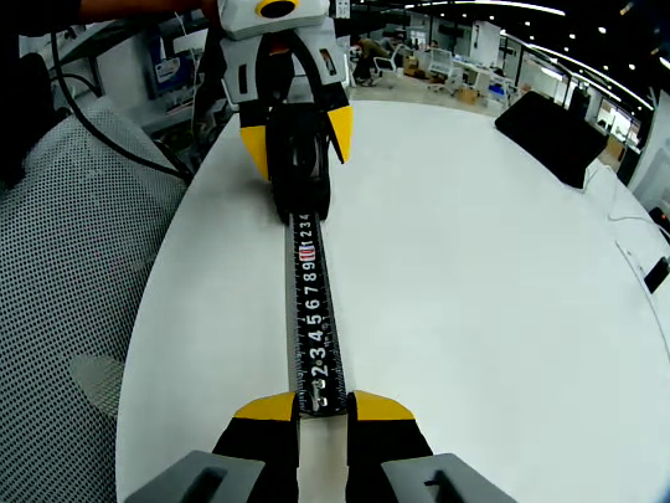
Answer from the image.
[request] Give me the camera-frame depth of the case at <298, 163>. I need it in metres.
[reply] 0.186 metres
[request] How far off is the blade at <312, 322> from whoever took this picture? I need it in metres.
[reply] 0.142 metres
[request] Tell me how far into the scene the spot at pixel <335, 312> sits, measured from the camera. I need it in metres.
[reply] 0.160 metres
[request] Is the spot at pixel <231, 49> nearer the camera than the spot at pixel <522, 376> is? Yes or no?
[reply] No
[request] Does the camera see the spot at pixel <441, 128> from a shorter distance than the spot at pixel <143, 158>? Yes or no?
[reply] No
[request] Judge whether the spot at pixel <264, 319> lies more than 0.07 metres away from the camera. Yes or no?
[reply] Yes
